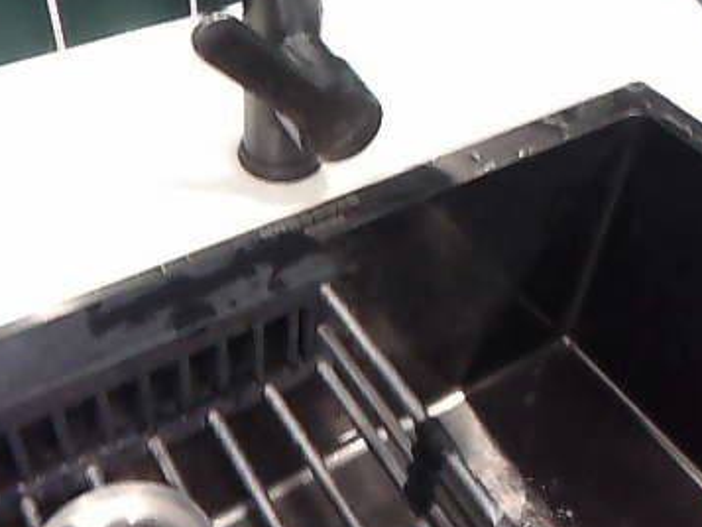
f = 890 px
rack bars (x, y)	(x=258, y=492)
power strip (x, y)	no power strip visible
